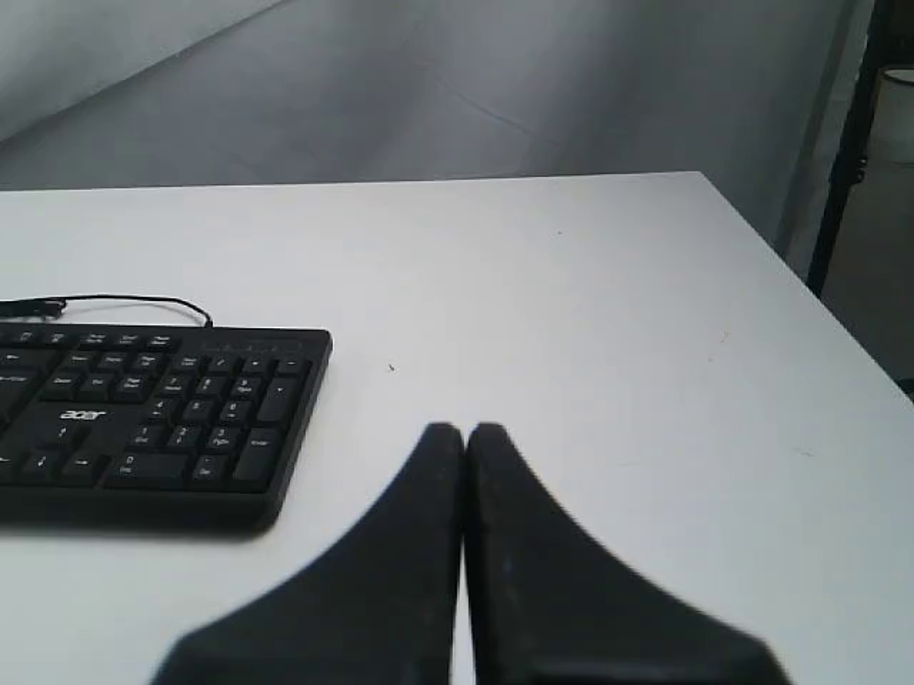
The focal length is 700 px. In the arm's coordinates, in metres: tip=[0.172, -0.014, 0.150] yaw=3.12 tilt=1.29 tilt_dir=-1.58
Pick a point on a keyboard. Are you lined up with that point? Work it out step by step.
Keyboard: at (159, 423)
Going straight down, the gripper lands: below the image
Error right in the image ≈ -0.151 m
Error up in the image ≈ 0.178 m
Image right, in the arm's axes = (cos(yaw), sin(yaw)) = (cos(3.12), sin(3.12)) = (-1.000, 0.022)
Image up, in the arm's axes = (-sin(yaw), cos(yaw)) = (-0.022, -1.000)
Move = error right × image right + error up × image up = -0.151 × (-1.000, 0.022) + 0.178 × (-0.022, -1.000) = (0.147, -0.181) m
Goal = tip + move = (0.172, -0.014) + (0.147, -0.181) = (0.319, -0.195) m
Length of the move = √(0.147² + (-0.181)²) = 0.233 m
Lined up (within 0.02 m)? 0.233 ≥ 0.02, so no
